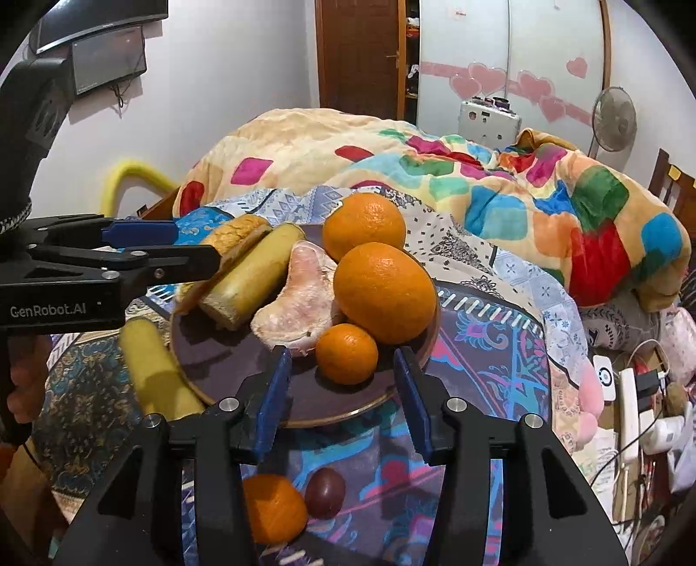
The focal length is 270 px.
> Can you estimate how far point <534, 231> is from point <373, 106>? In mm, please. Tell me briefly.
In the real scene, point <373, 106> and point <534, 231> are separated by 2356 mm, point to point.
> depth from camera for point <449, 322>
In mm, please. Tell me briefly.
Looking through the camera, point <449, 322> is about 188 mm away.
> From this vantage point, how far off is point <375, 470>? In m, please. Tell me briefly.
In this image, the depth of point <375, 470> is roughly 0.117 m.
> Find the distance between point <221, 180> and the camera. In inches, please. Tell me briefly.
The estimated depth of point <221, 180> from the camera is 22.7 in.
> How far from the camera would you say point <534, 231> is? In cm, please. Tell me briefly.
Point <534, 231> is at a depth of 35.6 cm.
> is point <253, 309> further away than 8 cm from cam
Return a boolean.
True
